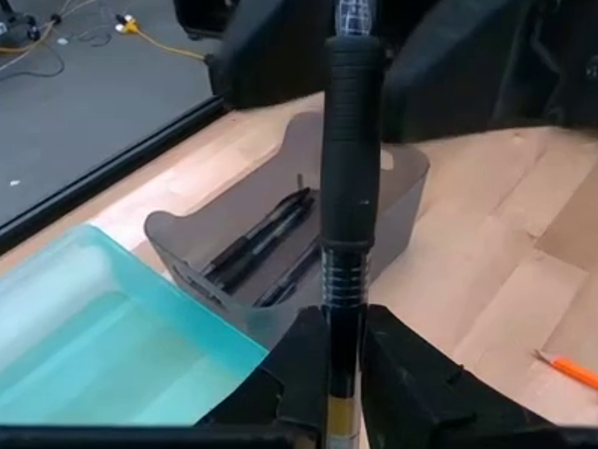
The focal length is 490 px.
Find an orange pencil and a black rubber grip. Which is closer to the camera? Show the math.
Orange pencil: at (564, 365), depth: about 34.0 cm
Black rubber grip: at (355, 52), depth: about 8.1 cm
Compare the depths: 8.1 < 34.0
Closer: black rubber grip
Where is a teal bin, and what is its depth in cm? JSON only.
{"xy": [80, 345], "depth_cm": 38.5}
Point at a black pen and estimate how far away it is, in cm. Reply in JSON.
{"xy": [289, 203], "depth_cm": 47.2}
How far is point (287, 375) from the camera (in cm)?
7.4
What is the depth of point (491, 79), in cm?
8.8
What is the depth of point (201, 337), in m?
0.365
